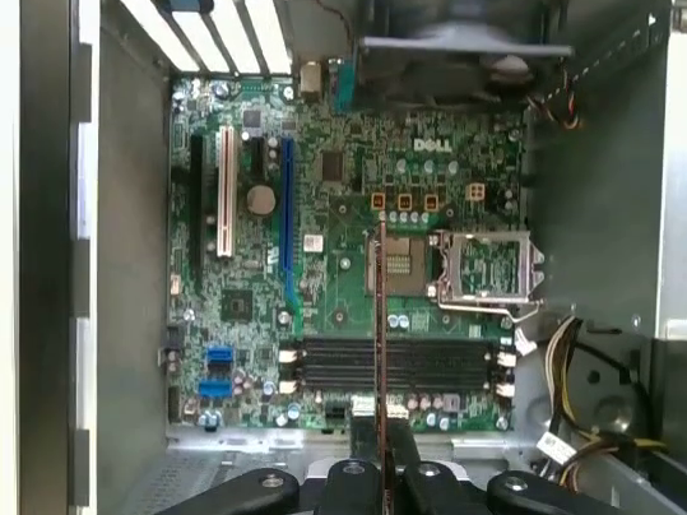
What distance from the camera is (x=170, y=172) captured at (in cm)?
35.2

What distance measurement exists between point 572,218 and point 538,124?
0.294 feet

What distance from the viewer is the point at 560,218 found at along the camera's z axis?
31.1 cm

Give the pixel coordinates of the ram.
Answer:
(381, 335)

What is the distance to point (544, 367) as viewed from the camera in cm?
36.2

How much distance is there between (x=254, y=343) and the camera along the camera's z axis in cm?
35.1

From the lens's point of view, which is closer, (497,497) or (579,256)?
(497,497)

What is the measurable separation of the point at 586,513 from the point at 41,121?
216 millimetres

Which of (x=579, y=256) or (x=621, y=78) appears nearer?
(x=621, y=78)

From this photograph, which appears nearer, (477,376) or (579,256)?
(579,256)

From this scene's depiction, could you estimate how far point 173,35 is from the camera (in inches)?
11.45

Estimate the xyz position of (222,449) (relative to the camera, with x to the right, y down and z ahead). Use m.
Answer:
(-0.088, 0.139, 0.360)

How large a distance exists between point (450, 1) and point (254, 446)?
1.006 feet

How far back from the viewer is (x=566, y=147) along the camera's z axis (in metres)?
0.305

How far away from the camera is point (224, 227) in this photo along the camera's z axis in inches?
13.19

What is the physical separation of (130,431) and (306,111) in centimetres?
23.4

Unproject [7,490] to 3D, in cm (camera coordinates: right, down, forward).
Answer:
(-13.0, 8.9, 18.9)

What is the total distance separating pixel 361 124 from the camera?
1.153 feet
